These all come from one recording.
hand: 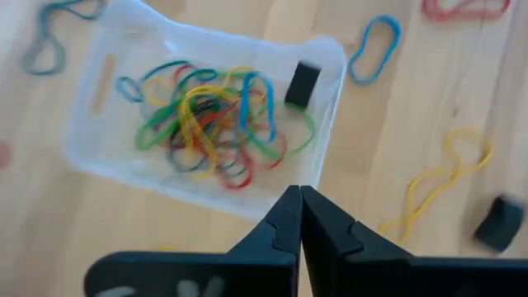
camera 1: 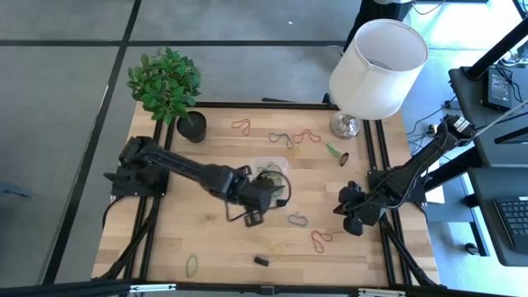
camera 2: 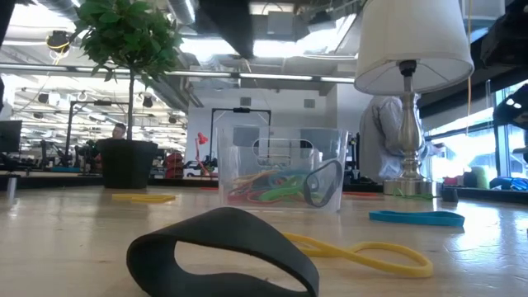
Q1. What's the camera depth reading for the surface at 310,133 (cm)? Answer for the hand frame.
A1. 26.9 cm

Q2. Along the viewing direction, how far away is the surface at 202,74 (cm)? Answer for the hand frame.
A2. 28.1 cm

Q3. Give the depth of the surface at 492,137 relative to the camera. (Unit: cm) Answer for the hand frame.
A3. 25.6 cm

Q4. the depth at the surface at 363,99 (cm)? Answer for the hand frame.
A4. 26.8 cm

